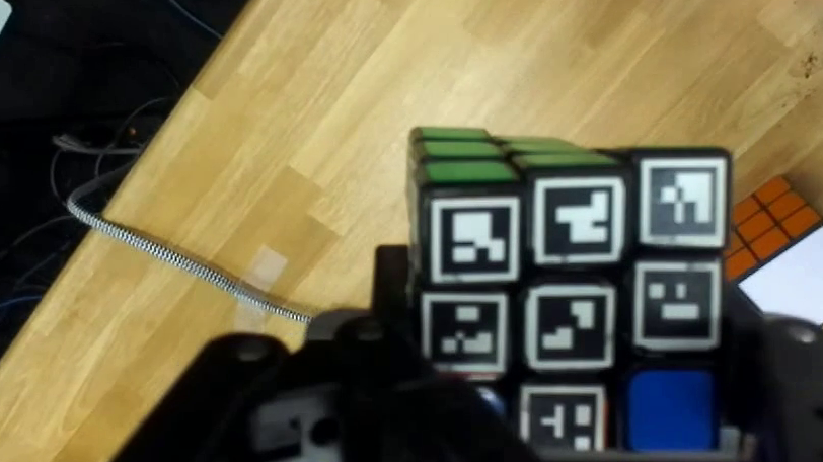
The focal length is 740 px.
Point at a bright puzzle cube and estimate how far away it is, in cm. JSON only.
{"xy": [566, 232], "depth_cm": 13.2}
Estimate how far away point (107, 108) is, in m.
1.16
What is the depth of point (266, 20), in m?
0.40
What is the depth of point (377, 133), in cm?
42.0
